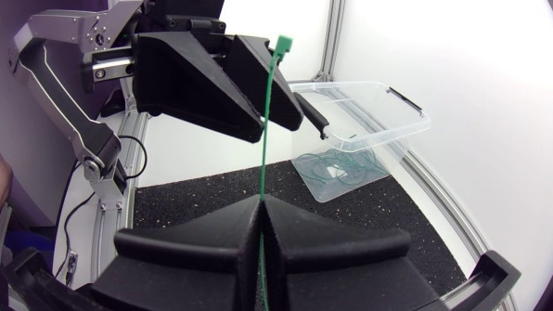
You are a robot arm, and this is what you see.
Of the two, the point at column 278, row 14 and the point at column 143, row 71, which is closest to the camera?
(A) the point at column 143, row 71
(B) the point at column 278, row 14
A

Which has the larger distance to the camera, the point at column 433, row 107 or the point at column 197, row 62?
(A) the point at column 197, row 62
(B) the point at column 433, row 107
B

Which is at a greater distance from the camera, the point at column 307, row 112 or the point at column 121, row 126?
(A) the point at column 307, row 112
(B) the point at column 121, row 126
B

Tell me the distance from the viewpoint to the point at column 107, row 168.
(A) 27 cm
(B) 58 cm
A

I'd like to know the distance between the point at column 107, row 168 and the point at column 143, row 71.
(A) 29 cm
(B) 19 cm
A

